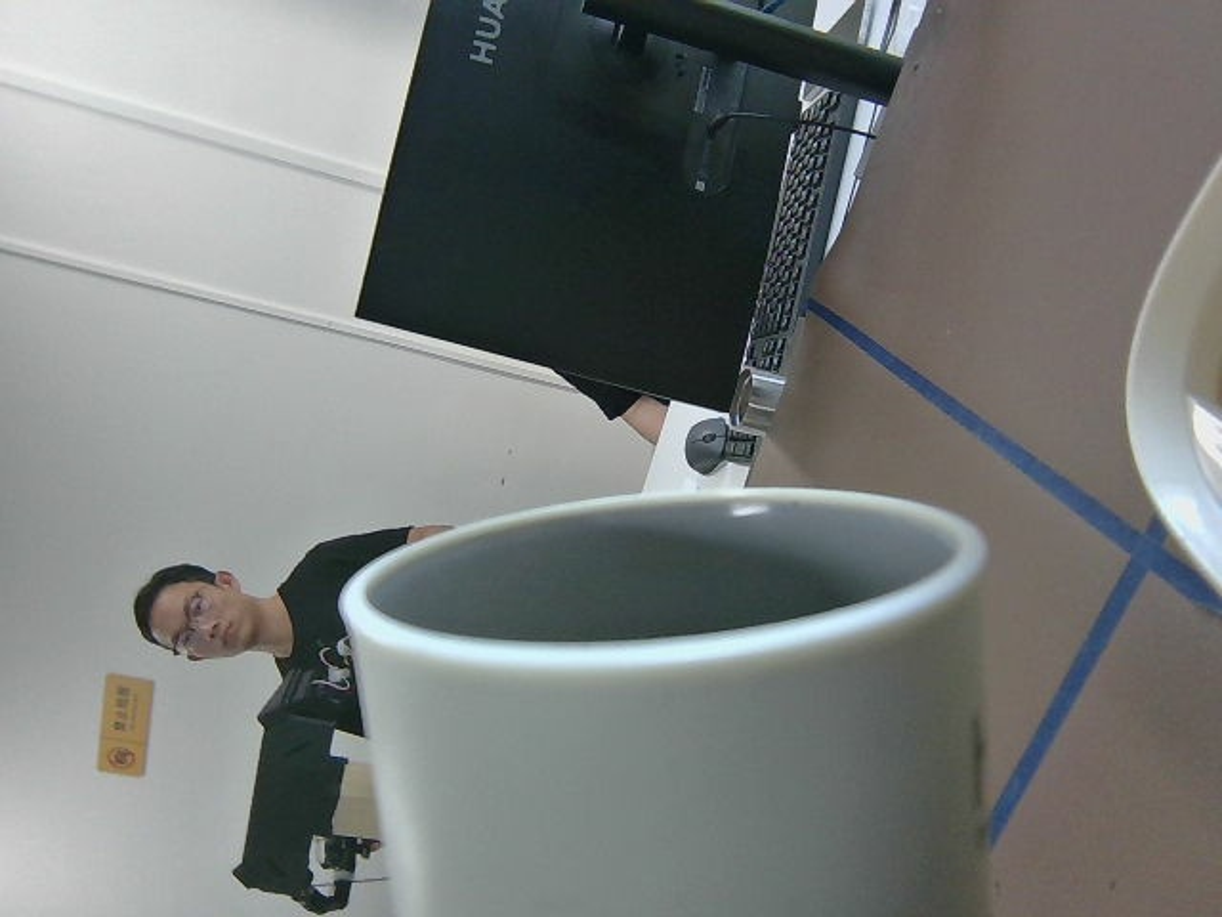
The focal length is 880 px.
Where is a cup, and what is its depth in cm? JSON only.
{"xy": [646, 705], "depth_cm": 9.6}
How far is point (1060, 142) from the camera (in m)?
0.445
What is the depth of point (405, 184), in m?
0.681
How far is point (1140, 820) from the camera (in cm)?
31.4
